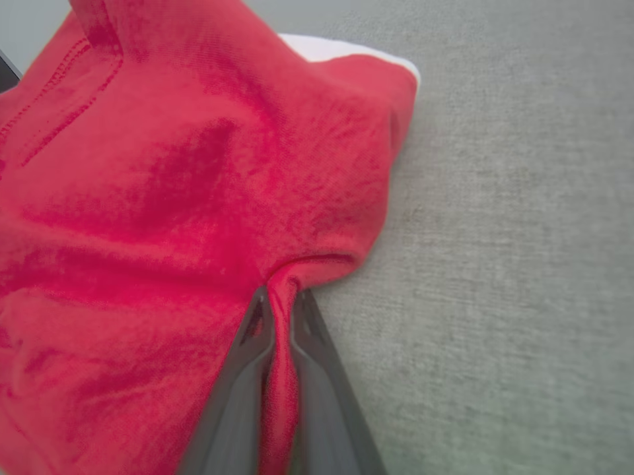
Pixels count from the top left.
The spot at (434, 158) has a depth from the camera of 12.3 centimeters.
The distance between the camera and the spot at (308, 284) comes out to 9.3 centimeters.
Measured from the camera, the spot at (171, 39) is 10.3 centimeters away.
